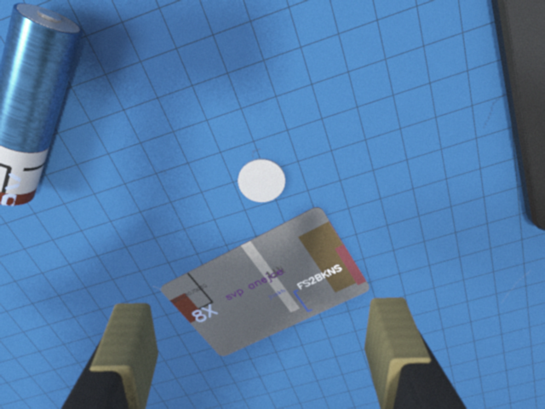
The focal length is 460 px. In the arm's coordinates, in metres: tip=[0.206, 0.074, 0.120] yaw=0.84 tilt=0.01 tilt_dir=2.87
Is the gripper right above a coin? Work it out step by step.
Coin: at (261, 180)
Going straight down, the gripper lands at: (260, 187)
Error right in the image ≈ 0.001 m
Error up in the image ≈ 0.003 m
Image right, in the arm's axes = (cos(yaw), sin(yaw)) = (cos(0.84), sin(0.84)) = (0.667, 0.745)
Image up, in the arm's axes = (-sin(yaw), cos(yaw)) = (-0.745, 0.667)
Move = error right · image right + error up · image up = 0.001 · (0.667, 0.745) + 0.003 · (-0.745, 0.667) = (-0.002, 0.003) m
Goal = tip + move = (0.206, 0.074) + (-0.002, 0.003) = (0.204, 0.077) m
Distance to move = √((-0.002)² + 0.003²) = 0.004 m
Lined up (within 0.02 m)? 0.004 < 0.02, so yes
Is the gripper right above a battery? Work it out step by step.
Battery: at (31, 95)
Going straight down, the gripper lands at: (260, 187)
Error right in the image ≈ -0.075 m
Error up in the image ≈ 0.044 m
Image right, in the arm's axes = (cos(yaw), sin(yaw)) = (cos(0.84), sin(0.84)) = (0.667, 0.745)
Image up, in the arm's axes = (-sin(yaw), cos(yaw)) = (-0.745, 0.667)
Move = error right · image right + error up · image up = -0.075 · (0.667, 0.745) + 0.044 · (-0.745, 0.667) = (-0.083, -0.027) m
Goal = tip + move = (0.206, 0.074) + (-0.083, -0.027) = (0.123, 0.047) m
Distance to move = √((-0.083)² + (-0.027)²) = 0.087 m
Lined up (within 0.02 m)? 0.087 ≥ 0.02, so no
